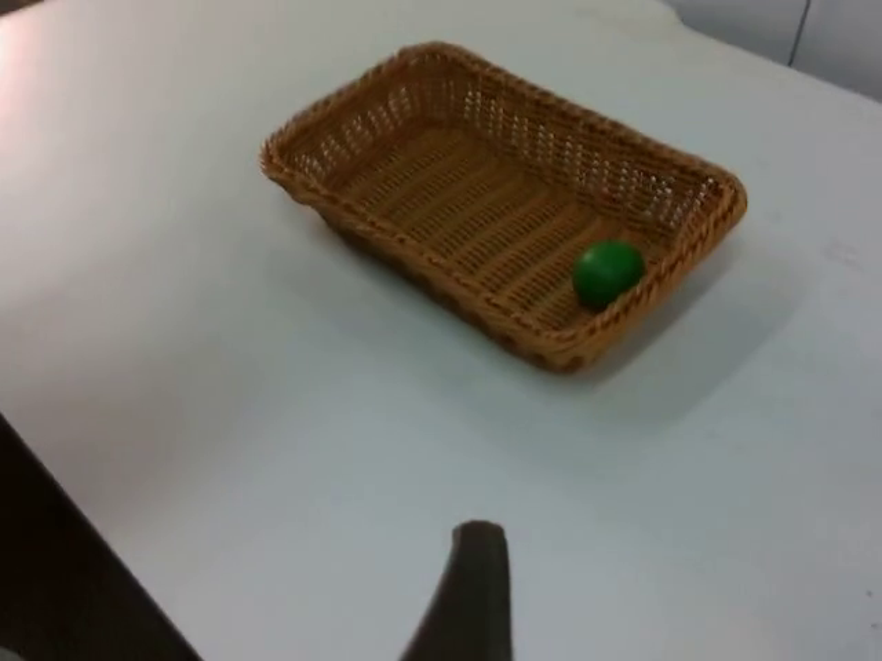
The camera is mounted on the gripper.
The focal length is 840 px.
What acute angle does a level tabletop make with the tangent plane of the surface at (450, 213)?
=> Around 0 deg.
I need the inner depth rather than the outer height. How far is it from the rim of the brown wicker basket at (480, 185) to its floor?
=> Around 55 millimetres.
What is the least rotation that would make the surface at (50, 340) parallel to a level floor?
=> Around 0 deg.
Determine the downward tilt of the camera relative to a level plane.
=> Around 46 deg.
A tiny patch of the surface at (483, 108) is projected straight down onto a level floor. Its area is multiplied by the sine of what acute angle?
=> Around 13 deg.
